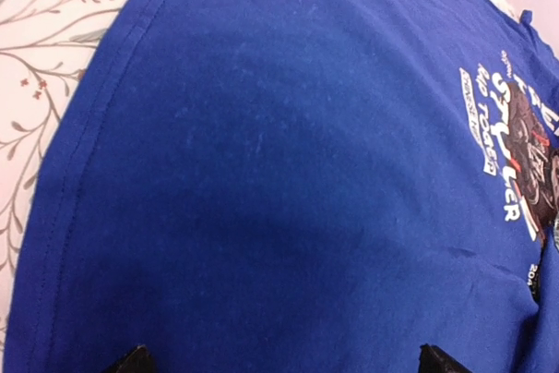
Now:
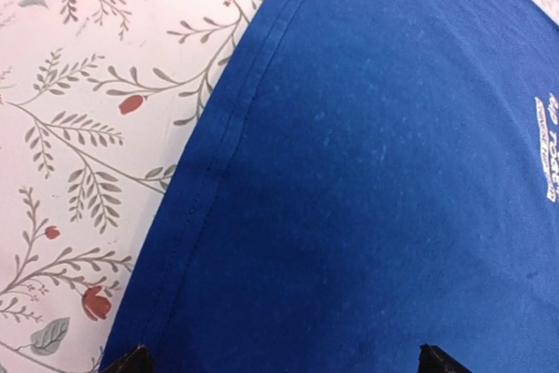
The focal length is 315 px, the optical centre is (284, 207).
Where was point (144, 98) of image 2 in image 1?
out of view
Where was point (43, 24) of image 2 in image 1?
out of view
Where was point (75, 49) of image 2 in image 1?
out of view
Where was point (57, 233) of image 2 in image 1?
out of view
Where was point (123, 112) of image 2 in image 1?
out of view
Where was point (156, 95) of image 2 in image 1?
out of view
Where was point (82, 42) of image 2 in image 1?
out of view
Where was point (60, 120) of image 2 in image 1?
out of view
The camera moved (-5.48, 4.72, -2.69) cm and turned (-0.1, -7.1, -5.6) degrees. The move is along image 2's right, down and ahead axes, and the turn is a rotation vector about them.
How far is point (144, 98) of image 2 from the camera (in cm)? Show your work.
Same point in image 1: out of view, so can't triangulate
Estimated depth ≈ 11.6 cm
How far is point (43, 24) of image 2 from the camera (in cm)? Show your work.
Same point in image 1: out of view, so can't triangulate
Estimated depth ≈ 10.7 cm
